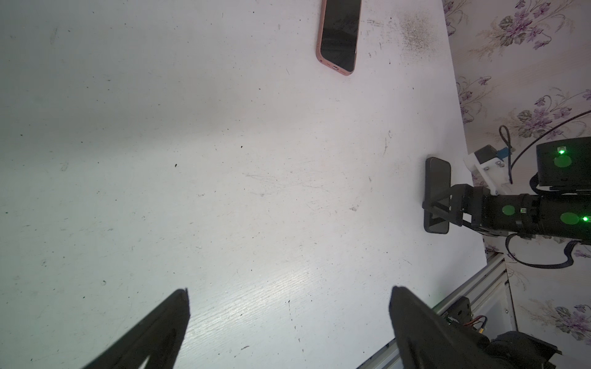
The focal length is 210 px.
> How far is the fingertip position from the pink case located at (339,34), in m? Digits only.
0.391
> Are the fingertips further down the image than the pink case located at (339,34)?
yes
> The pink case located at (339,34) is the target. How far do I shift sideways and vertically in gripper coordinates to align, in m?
right 0.086 / up 0.139
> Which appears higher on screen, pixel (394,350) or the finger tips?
the finger tips
